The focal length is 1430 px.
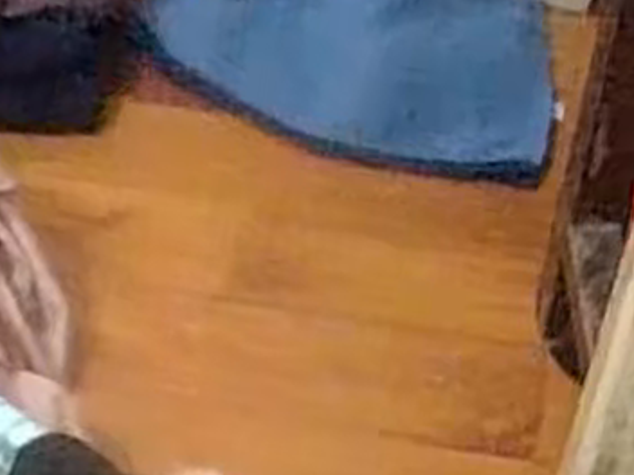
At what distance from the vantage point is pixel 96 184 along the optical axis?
41.82 inches

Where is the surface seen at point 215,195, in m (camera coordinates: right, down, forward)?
(-0.074, -0.031, 1.064)

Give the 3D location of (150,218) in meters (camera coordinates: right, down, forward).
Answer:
(-0.120, -0.014, 1.049)

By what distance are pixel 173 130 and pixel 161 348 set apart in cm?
20.7

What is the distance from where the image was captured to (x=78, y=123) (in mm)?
1090

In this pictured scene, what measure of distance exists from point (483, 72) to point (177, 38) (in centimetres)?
23.7

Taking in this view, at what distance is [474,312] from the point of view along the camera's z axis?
0.972 m

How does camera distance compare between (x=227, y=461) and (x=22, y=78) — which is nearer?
(x=227, y=461)

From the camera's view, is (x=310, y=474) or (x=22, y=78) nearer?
(x=310, y=474)

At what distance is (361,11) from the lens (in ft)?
3.672

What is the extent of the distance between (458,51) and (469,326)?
0.246m

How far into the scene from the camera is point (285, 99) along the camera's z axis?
109.7 centimetres

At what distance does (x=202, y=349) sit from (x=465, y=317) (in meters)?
0.178

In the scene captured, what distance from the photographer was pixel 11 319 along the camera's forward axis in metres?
0.892

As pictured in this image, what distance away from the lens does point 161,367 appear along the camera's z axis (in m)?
0.953

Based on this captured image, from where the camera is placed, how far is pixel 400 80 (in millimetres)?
1094

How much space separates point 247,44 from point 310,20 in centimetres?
5.3

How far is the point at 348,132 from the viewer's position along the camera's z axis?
1085 mm

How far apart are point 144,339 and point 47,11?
0.974 feet

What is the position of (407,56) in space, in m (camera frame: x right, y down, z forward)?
(0.070, -0.140, 1.101)

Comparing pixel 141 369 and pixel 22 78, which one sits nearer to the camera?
pixel 141 369
